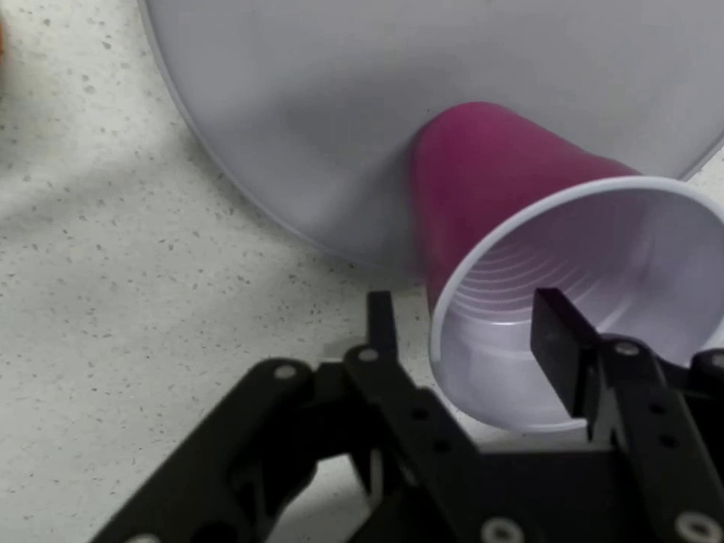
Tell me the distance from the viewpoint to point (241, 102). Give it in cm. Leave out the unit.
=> 22.4
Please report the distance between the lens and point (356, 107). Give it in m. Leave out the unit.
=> 0.235
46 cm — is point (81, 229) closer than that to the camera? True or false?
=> True
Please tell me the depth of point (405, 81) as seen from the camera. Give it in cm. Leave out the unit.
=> 23.1
